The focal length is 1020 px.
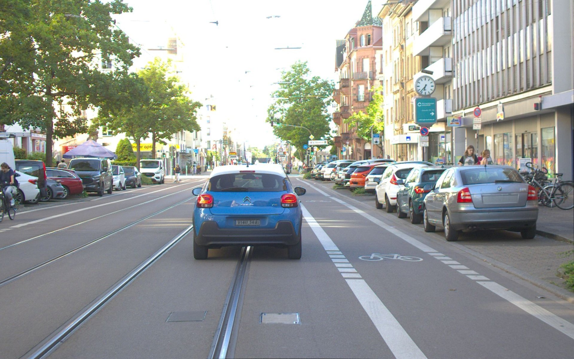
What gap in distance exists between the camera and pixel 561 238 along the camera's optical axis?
64.1 feet

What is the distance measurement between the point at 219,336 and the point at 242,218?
605 cm

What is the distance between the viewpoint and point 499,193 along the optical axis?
748 inches

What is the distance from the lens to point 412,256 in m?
16.9

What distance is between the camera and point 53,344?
8.81 meters

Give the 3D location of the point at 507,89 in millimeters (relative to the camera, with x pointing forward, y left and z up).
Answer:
(55240, -11977, 4650)

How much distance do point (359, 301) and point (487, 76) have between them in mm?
50582

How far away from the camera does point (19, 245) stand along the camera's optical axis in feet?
65.1

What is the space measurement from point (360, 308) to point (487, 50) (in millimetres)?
51347

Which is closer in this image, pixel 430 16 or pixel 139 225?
pixel 139 225

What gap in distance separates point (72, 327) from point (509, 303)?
4.91m

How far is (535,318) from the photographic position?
1046cm

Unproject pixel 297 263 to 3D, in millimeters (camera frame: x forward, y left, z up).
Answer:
(15619, -183, -1325)

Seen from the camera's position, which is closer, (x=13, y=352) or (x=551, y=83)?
(x=13, y=352)

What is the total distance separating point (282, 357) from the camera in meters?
8.10

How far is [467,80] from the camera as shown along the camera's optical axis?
66.6 meters

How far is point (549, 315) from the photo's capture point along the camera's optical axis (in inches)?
423

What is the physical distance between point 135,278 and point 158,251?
4.17m

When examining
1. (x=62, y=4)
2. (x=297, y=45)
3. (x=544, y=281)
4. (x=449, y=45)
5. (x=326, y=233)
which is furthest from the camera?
(x=449, y=45)

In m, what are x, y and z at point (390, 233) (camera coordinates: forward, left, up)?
(22.40, -2.30, -1.25)

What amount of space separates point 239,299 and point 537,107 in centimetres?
3649

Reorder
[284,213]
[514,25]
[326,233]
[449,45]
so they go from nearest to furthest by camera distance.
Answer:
[284,213] < [326,233] < [514,25] < [449,45]

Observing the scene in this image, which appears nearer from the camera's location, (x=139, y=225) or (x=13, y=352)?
(x=13, y=352)
